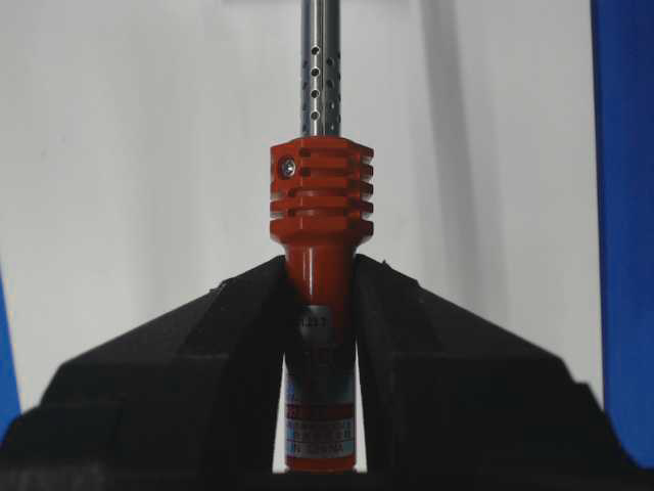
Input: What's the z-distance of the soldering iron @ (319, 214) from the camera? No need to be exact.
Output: Approx. 15 centimetres
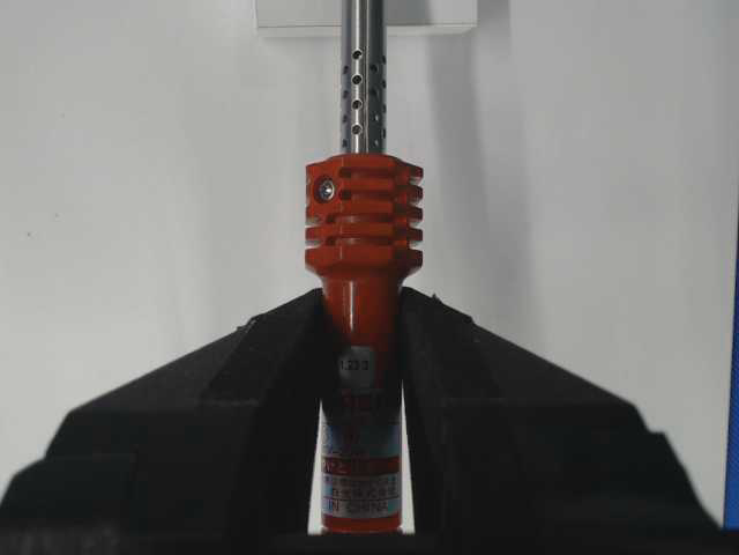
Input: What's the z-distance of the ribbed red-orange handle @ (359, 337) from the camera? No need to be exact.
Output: Approx. 15 centimetres
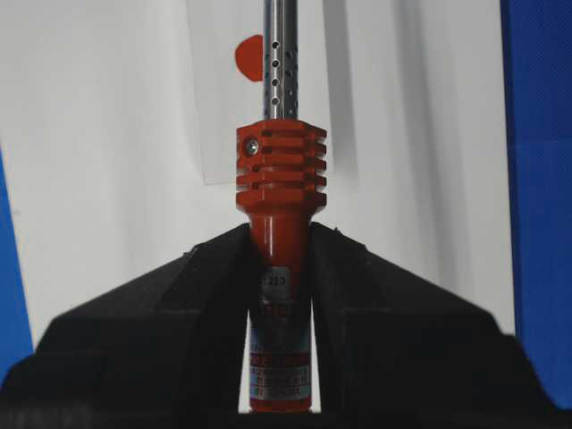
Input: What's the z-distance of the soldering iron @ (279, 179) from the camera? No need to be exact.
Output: Approx. 14 centimetres
